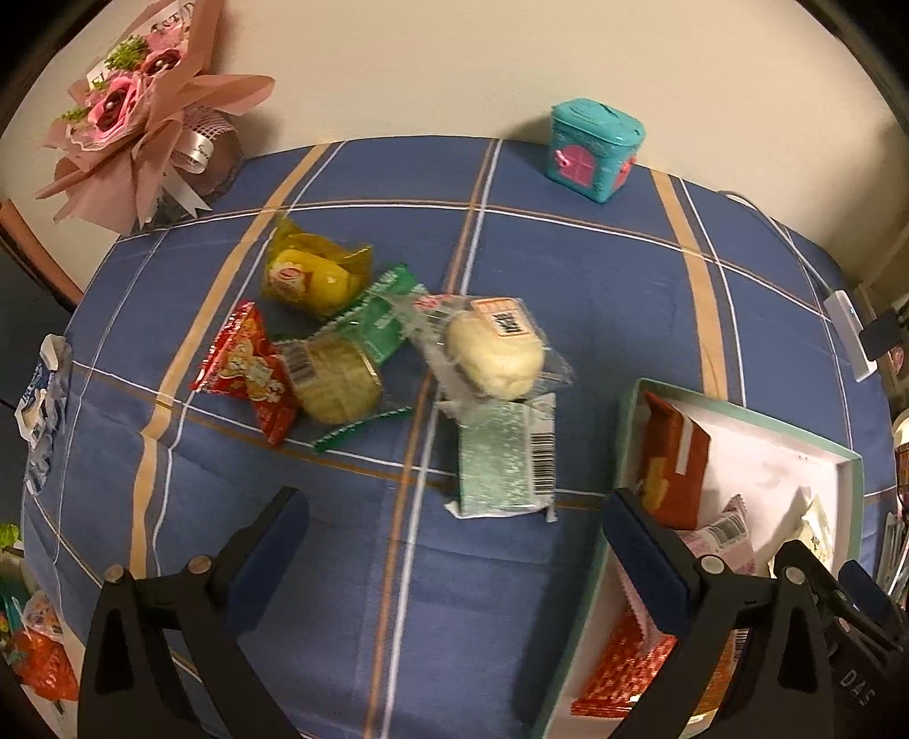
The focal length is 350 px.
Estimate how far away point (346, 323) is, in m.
0.184
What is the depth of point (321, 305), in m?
0.216
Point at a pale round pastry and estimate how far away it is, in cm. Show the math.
Pixel: (503, 365)
Endpoints: (446, 340), (539, 375)
Span in the image = √((539 - 446)² + (375 - 340)²) = 99 px
True span ≈ 5.2 cm
Distance from the camera = focal length · true span / span in the image = 350 · 5.2 / 99 = 18.4 cm
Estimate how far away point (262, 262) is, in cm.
27.4
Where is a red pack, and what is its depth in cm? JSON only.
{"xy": [241, 365], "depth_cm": 18.3}
